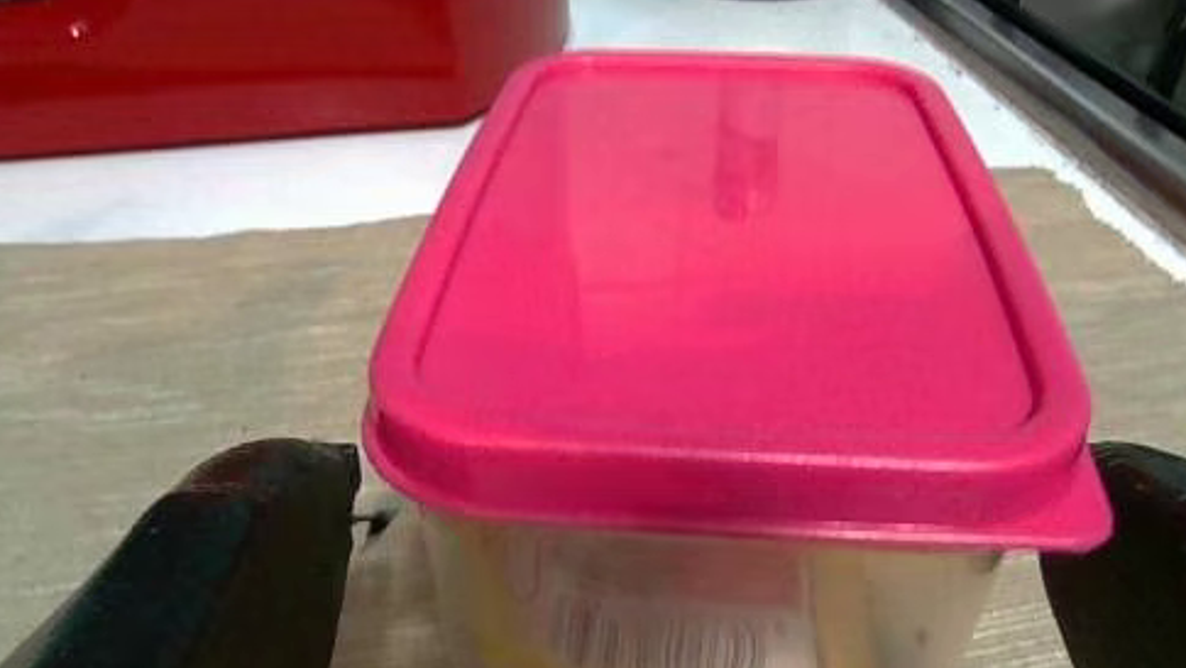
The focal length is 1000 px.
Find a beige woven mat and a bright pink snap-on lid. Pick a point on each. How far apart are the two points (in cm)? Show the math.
Beige woven mat: pixel (59, 360), depth ≈ 18.5 cm
Bright pink snap-on lid: pixel (732, 275), depth ≈ 9.9 cm
Offset across the image ≈ 11.7 cm
Depth offset = 18.5 - 9.9 = 8.6 cm
Distance = sqrt(offset across the image^2 + depth offset^2) = sqrt(11.7^2 + 8.6^2) = 14.5 cm
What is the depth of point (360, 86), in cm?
27.1
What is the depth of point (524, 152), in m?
0.121
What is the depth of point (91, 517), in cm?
15.1
